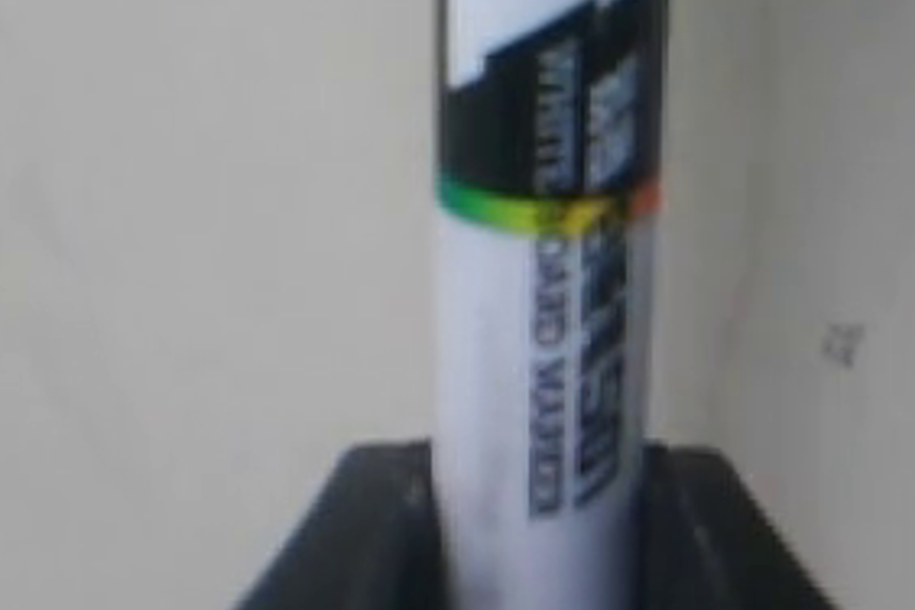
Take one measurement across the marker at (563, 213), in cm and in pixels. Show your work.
True size: about 1.3 cm
Opposite edges: (441, 209), (649, 216)
Size in the image = sqrt((649 - 441)^2 + (216 - 209)^2) = 208 px
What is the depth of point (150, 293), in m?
0.156
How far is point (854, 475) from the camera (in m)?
0.152
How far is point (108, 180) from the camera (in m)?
0.152
